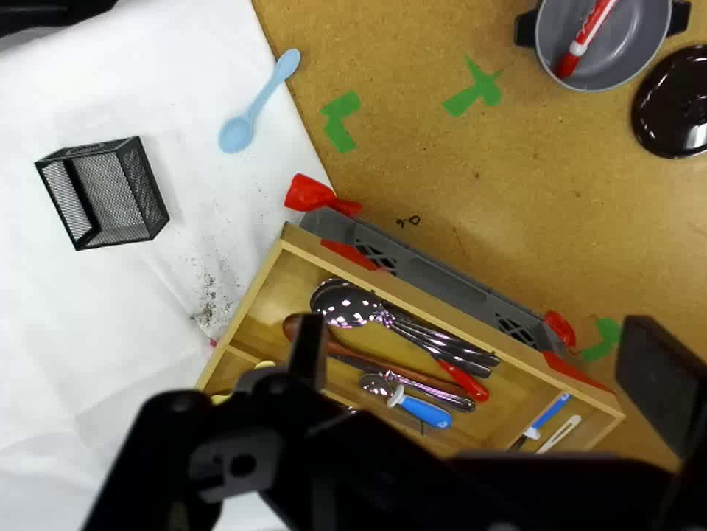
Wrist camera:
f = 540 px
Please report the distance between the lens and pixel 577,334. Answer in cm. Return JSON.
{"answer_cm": 74.4}
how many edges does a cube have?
a cube has 12 edges.
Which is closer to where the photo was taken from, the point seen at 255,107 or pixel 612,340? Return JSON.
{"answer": "point seen at 255,107"}
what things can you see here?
spoons, a wooden tray, a mesh holder, a pot, a marker, a dark lid, green tape, a grey bin with red ends
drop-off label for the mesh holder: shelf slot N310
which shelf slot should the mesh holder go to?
it should go to shelf slot N310.
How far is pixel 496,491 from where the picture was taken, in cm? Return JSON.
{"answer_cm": 8.4}
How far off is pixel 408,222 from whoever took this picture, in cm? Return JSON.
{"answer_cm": 68.8}
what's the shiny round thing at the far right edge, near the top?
a dark, shiny lid
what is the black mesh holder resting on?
it's resting on the white sheet.
